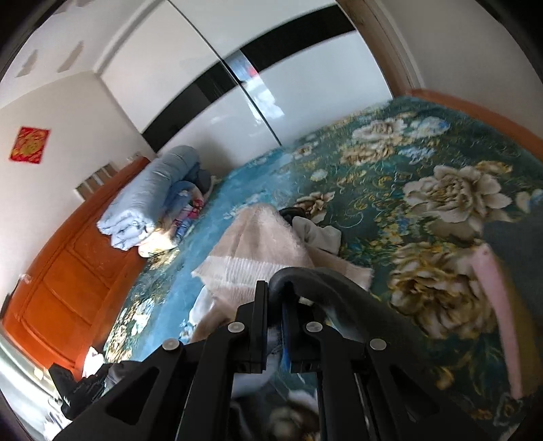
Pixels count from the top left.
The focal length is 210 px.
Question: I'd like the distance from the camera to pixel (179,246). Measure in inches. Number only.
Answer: 42.3

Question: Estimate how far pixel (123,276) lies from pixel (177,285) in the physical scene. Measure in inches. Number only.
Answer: 23.4

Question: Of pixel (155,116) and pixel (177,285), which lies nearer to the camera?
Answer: pixel (177,285)

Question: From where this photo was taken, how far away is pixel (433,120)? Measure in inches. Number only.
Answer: 21.9

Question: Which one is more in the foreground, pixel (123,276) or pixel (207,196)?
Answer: pixel (123,276)

